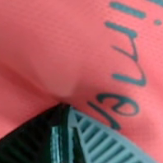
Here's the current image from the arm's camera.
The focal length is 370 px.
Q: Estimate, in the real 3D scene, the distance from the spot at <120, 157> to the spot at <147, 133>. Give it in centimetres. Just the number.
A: 3.5
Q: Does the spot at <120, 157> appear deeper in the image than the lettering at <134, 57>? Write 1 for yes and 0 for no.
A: 0
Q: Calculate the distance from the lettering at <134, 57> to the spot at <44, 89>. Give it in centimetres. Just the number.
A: 3.3
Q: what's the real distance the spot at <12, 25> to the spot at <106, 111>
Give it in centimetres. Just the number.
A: 4.3
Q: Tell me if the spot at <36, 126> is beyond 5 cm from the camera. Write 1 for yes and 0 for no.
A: 1
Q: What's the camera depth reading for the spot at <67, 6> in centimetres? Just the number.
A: 11.3
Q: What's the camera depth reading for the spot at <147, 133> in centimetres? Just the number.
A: 13.0
